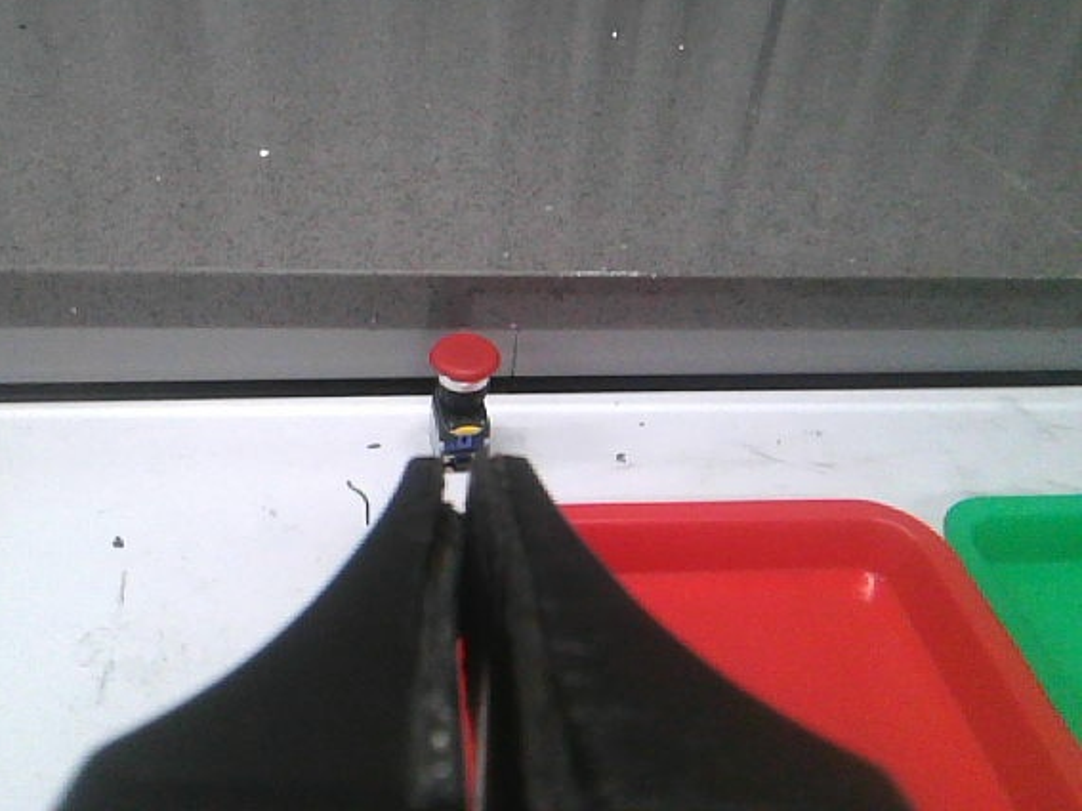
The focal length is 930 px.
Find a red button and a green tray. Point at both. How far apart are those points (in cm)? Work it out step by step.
Red button: pixel (464, 357), depth ≈ 50.9 cm
Green tray: pixel (1019, 542), depth ≈ 50.2 cm
Offset in the image plane ≈ 31.1 cm
Depth offset = 50.9 - 50.2 = 0.7 cm
Straight-line distance = √(offset in the image plane² + depth offset²) = √(31.1² + 0.7²) = 31.1 cm
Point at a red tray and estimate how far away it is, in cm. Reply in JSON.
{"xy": [838, 609], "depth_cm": 47.2}
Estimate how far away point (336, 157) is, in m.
0.651
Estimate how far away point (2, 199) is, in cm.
57.6
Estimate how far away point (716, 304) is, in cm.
57.0
